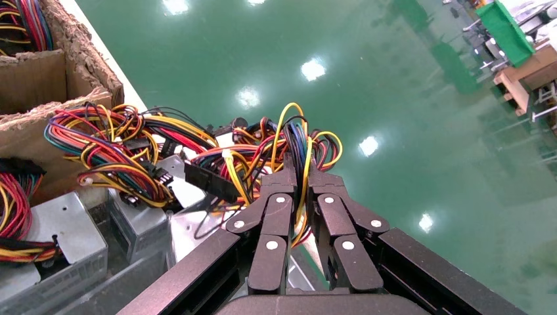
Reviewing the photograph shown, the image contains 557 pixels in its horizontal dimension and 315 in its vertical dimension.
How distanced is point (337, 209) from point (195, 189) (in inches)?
9.63

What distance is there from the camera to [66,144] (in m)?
0.227

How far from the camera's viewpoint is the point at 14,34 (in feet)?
0.940

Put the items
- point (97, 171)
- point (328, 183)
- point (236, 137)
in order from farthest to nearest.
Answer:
point (236, 137)
point (97, 171)
point (328, 183)

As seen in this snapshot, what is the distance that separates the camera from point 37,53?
29.2 cm

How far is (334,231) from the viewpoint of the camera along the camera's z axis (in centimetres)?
9.5

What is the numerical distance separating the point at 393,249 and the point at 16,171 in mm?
311

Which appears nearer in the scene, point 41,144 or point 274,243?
point 274,243

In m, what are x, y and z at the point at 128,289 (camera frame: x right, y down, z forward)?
(-0.198, 0.168, 0.370)

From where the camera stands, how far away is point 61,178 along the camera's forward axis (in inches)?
12.78

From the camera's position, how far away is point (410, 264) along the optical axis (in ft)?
0.275

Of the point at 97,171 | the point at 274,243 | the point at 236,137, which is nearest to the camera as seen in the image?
the point at 274,243

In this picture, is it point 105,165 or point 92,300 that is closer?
point 105,165

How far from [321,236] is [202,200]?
0.767 feet

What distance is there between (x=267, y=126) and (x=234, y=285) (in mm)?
241

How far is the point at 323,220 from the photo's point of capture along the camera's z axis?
0.104 metres

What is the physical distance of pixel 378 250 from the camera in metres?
0.096

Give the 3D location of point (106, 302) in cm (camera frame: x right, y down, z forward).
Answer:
(-21.8, 17.7, 35.4)

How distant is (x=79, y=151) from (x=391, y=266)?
0.246 meters

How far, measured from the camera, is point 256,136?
329 millimetres

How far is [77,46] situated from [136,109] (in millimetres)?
88

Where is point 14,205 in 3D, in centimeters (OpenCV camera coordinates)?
(-21.8, 3.7, 23.2)
